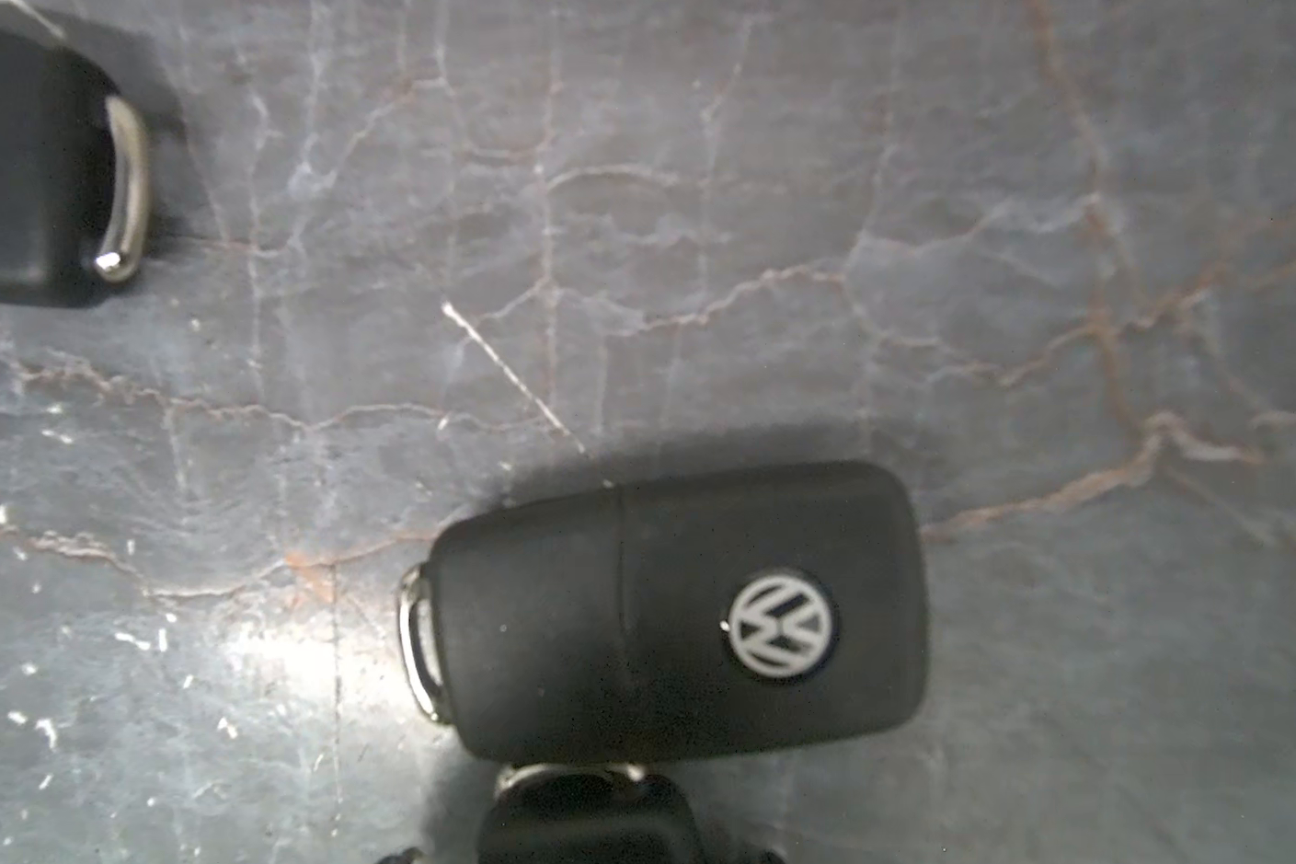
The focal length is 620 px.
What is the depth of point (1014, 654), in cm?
8.8
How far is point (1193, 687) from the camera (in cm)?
8.5
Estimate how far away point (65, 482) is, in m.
0.103
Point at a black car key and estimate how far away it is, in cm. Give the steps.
Location: (685, 618)
Edges: (404, 652), (925, 590)
Span in the image = √((925 - 404)² + (652 - 590)²) = 525 px
Physical span ≈ 6.9 cm
Depth = focal length × physical span / span in the image = 620 × 6.9 / 525 = 8.1 cm
